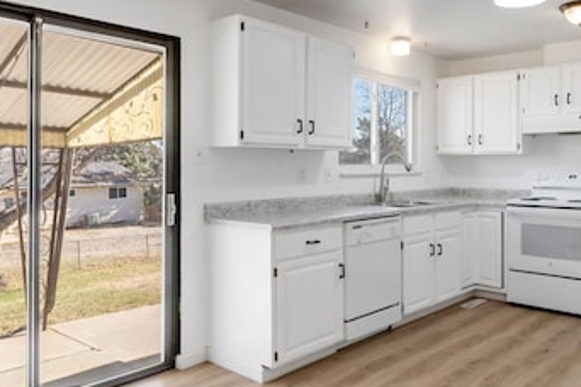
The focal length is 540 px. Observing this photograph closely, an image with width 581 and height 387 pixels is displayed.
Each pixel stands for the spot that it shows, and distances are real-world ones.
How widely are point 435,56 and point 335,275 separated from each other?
3.01 meters

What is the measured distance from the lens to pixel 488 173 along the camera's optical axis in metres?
5.54

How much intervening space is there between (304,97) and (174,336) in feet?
5.85

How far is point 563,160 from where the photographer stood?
4947 millimetres

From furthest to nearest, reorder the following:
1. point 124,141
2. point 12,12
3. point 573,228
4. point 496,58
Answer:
point 496,58 → point 573,228 → point 124,141 → point 12,12

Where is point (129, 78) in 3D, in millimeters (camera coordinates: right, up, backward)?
(-975, 717, -3482)

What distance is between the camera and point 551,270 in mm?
4486

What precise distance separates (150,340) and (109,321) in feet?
0.91

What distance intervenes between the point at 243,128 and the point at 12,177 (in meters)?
1.27

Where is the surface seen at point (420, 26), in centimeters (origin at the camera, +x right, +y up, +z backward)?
(108, 139, -436)

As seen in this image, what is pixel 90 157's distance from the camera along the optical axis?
3.27 metres

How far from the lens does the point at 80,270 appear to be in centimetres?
335

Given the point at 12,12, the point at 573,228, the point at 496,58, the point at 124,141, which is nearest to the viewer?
the point at 12,12

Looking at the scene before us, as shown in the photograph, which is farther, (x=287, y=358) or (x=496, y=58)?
(x=496, y=58)

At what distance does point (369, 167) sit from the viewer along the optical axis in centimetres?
491

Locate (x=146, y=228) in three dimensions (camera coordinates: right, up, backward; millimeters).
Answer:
(-864, -206, -3507)

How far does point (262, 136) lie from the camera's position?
11.7 feet

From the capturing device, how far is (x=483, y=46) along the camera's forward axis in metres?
5.02

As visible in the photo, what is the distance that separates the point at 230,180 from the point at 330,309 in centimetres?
110

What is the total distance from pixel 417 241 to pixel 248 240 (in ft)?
5.16

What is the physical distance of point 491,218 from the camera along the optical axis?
4969mm

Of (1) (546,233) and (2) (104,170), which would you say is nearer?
(2) (104,170)
